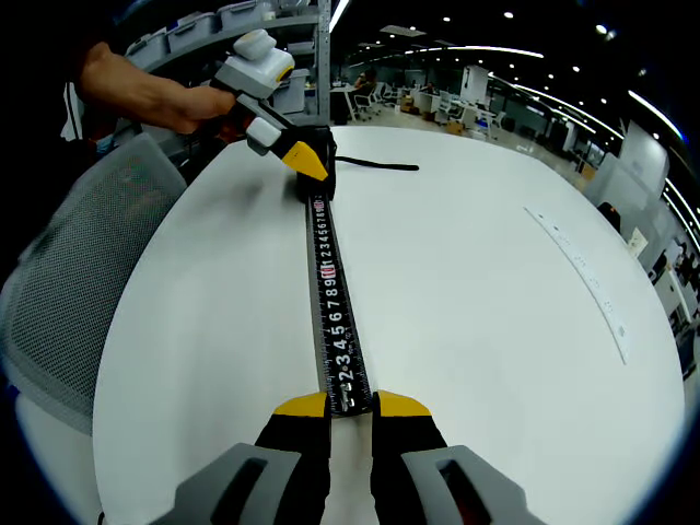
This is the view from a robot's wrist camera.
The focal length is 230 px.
Compute the depth of pixel column 222, row 300 in camera coordinates. Use centimetres. Answer in JSON.
Answer:
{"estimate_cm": 16.8}
How far does the camera sit from pixel column 174, row 232? Use centimetres. Answer in JSON.
Answer:
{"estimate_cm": 22.9}
Give the 3D distance separating pixel column 291, row 231 and pixel column 222, row 300. Use centimetres. Answer in JSON.
Answer:
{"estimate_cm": 9.8}
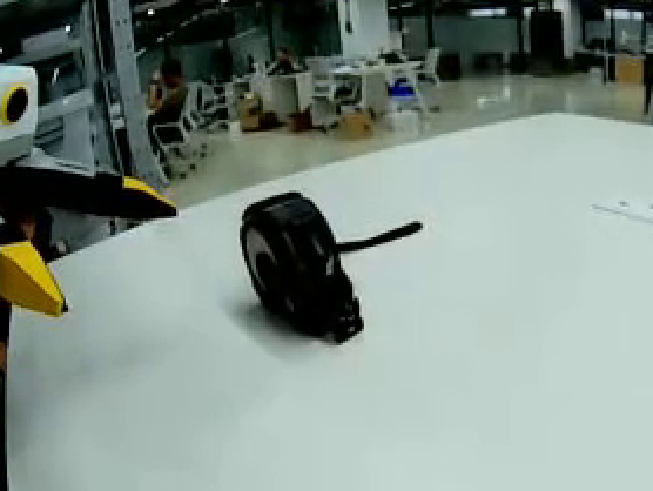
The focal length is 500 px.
Compute the depth of pixel column 156, row 480 in camera coordinates. Use centimetres. Answer in JSON.
Answer:
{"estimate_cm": 22.6}
How far does the camera sit from pixel column 243, row 128? Use centimetres. Answer in JSON.
Answer:
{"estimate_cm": 545.4}
Give the 3D distance separating pixel column 625, row 315 and pixel column 156, row 480. Use centimetres. Answer in JSON.
Answer:
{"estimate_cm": 30.5}
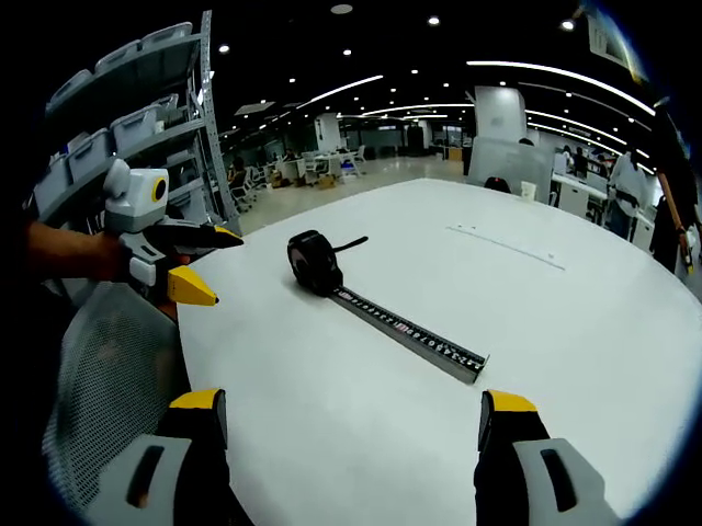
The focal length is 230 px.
Compute the depth of pixel column 257, row 179 in camera coordinates. Use centimetres. Answer in JSON.
Answer:
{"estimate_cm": 481.9}
How far does the camera sit from pixel column 193, row 125? Use centimetres. Answer in JSON.
Answer:
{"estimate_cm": 64.1}
Give the 3D distance separating pixel column 380, row 205 and pixel column 494, row 239. Use centimetres. Answer in JSON.
Answer:
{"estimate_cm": 37.2}
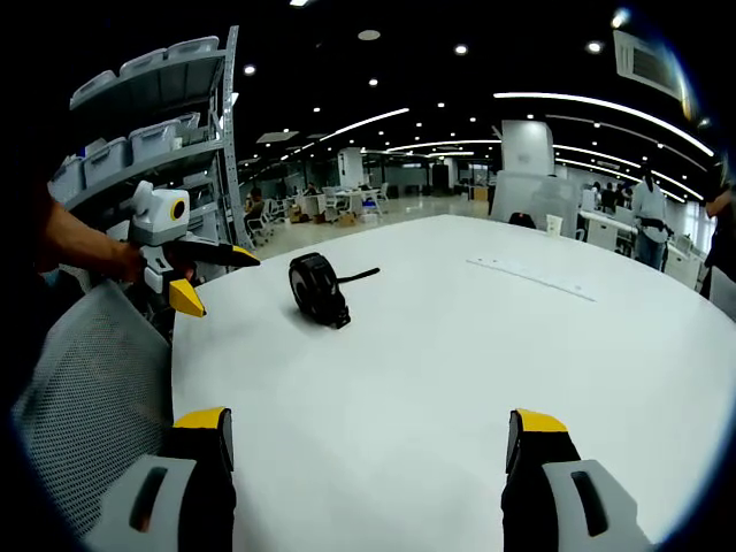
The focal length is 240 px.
Compute the depth of pixel column 422, row 420 in camera coordinates. Use centimetres. Answer in JSON.
Answer:
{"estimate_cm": 17.7}
How far does the camera sit from pixel column 512, row 196? Use centimetres. Answer in JSON.
Answer:
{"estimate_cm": 99.1}
Give the 3D distance separating pixel column 290, row 309 and pixel column 313, row 312. Use centimetres. Answer in JSON.
Answer:
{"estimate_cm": 6.3}
